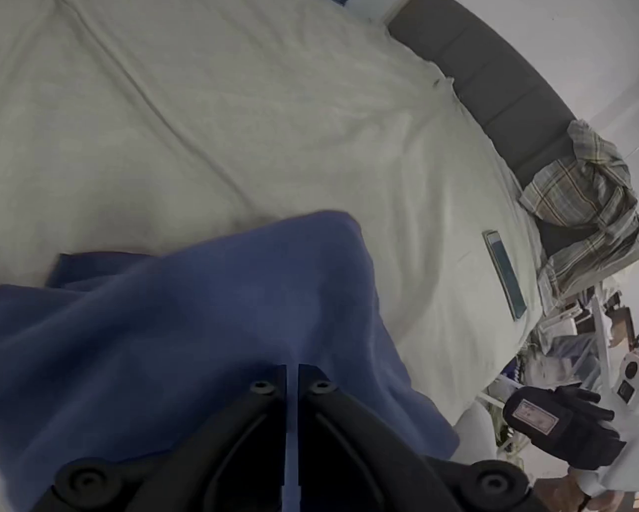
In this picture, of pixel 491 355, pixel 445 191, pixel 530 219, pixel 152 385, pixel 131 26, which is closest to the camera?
pixel 152 385

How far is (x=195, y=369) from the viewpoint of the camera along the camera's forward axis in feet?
0.417

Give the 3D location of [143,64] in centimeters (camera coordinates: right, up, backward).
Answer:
(-15.5, 17.3, -18.1)

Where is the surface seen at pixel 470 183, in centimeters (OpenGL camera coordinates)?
(28.9, 13.3, -48.1)

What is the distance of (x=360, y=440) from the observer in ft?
0.207

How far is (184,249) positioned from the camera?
0.140 meters

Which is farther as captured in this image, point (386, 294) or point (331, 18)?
point (331, 18)

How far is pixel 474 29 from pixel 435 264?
35.00 inches

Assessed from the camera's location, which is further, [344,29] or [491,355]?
[344,29]

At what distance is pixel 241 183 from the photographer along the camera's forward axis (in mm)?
197

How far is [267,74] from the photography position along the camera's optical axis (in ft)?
0.898

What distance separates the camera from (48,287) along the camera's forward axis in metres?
0.099

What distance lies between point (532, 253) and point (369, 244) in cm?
54.9

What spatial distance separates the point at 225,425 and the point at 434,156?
0.469 metres

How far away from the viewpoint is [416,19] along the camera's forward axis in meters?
0.770

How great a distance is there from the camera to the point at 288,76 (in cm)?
29.5

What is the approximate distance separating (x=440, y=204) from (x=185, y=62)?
0.355 meters

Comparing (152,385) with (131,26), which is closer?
(152,385)

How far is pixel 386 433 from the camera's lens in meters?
0.065

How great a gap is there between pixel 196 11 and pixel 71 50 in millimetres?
202

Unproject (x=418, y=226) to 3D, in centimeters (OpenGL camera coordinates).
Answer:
(11.3, 3.3, -31.0)

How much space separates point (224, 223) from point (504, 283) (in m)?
0.462

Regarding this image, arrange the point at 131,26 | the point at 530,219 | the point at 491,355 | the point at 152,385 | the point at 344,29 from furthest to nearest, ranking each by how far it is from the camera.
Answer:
the point at 530,219 > the point at 344,29 > the point at 491,355 > the point at 131,26 > the point at 152,385
